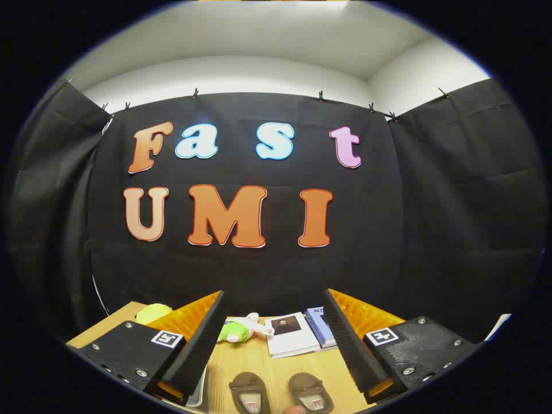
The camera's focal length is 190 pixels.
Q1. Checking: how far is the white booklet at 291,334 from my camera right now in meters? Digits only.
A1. 0.492

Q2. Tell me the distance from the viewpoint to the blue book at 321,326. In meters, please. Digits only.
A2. 0.480

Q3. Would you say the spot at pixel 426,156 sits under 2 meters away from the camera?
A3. Yes.

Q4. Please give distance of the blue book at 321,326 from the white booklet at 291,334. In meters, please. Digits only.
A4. 0.108

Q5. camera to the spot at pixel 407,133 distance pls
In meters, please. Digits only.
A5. 0.910

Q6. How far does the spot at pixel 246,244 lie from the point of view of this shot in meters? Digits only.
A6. 0.799

